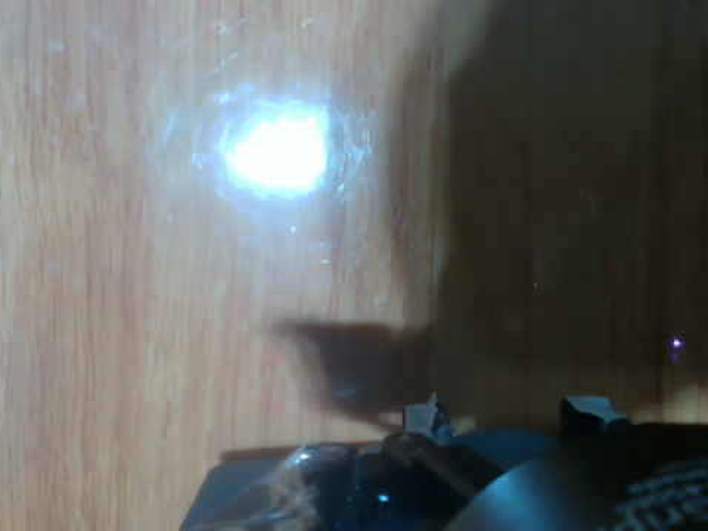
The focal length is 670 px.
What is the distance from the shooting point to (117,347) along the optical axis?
23.7cm

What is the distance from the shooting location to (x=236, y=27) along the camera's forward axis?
0.218 metres

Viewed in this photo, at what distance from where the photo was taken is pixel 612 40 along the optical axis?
21.8cm

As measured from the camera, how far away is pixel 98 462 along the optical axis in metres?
0.244

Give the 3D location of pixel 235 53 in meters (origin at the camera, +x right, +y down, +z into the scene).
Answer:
(-0.038, -0.068, 0.219)

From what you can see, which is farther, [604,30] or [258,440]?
[258,440]

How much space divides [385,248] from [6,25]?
0.459 ft

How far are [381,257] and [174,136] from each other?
79 mm

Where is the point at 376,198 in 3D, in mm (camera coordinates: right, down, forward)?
(8, -23, 228)

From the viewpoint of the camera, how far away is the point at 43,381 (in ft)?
0.784

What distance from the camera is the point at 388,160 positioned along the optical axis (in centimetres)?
22.5

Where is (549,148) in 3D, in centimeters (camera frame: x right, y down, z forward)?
(6.6, -4.0, 22.5)

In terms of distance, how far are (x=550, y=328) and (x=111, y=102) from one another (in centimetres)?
16.7

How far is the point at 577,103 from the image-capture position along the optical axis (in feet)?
0.728

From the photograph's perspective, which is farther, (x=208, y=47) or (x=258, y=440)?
(x=258, y=440)

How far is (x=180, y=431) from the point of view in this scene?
24.2 cm

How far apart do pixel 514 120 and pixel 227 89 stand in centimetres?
9.5

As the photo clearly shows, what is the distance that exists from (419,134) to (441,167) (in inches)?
0.52

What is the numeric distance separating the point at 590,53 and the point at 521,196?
52mm

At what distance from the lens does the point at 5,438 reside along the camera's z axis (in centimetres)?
24.3
